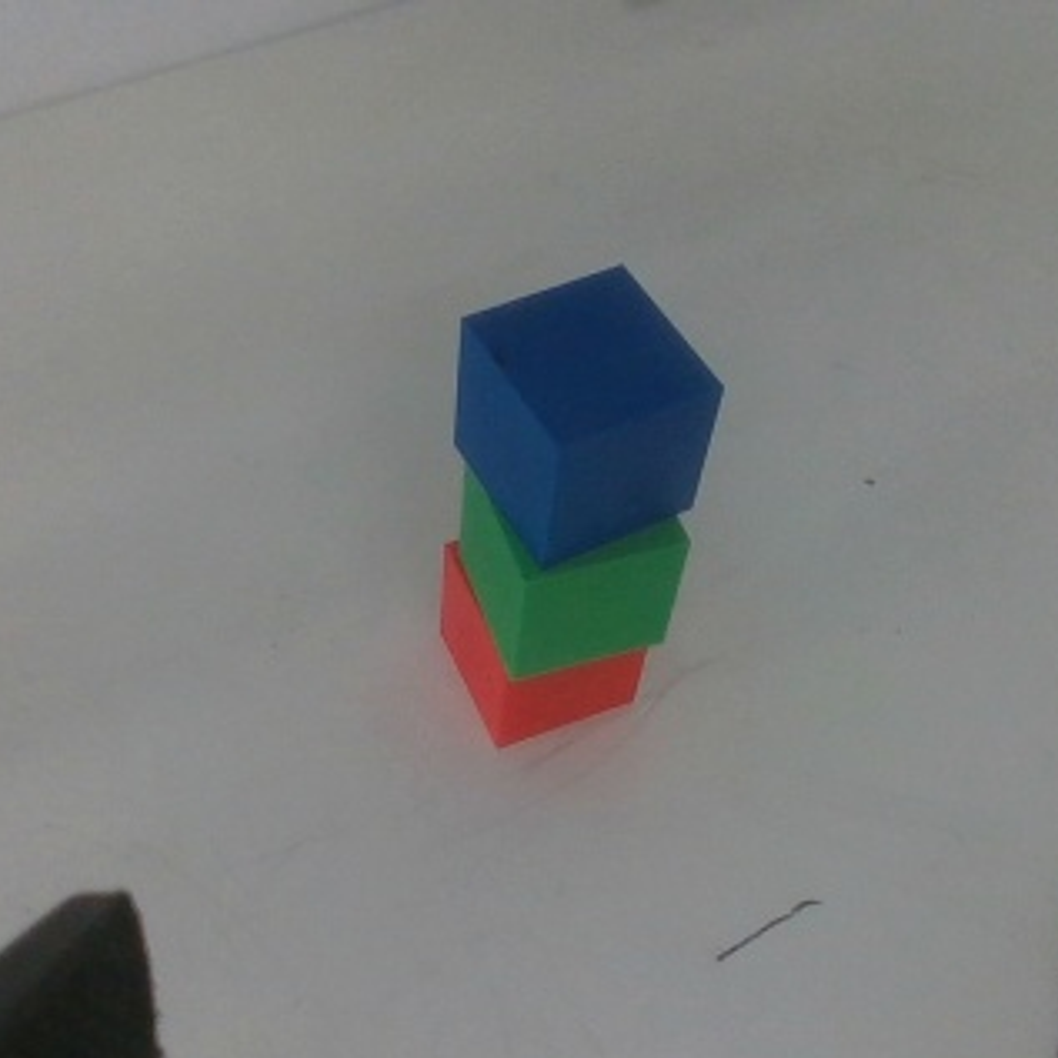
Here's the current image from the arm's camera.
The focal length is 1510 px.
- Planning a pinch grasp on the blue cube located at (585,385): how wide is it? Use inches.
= 3
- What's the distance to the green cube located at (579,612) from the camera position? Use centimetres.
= 43
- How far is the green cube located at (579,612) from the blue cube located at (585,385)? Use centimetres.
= 8
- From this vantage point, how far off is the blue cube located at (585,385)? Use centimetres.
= 38
